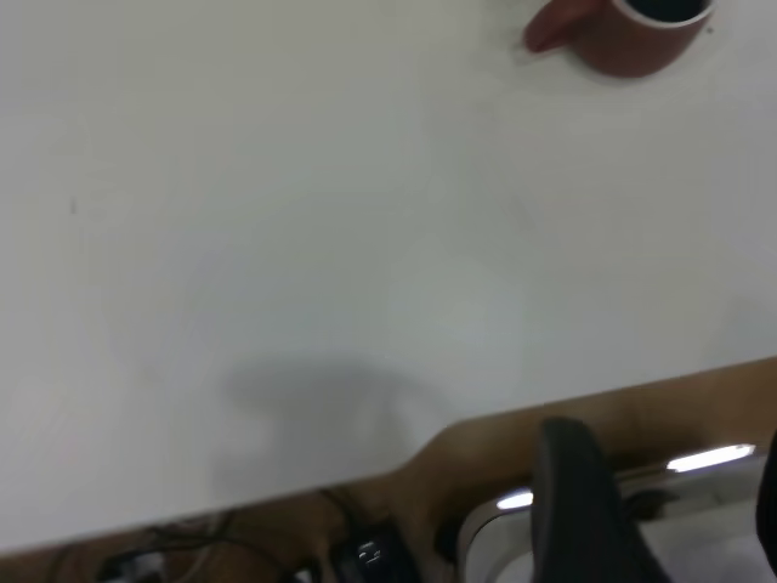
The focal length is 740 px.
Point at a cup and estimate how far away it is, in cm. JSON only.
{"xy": [624, 37], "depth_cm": 46.7}
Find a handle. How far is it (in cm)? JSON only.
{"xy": [549, 30], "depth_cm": 50.8}
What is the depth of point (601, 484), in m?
0.100
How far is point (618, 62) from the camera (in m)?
0.502
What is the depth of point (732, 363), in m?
0.533
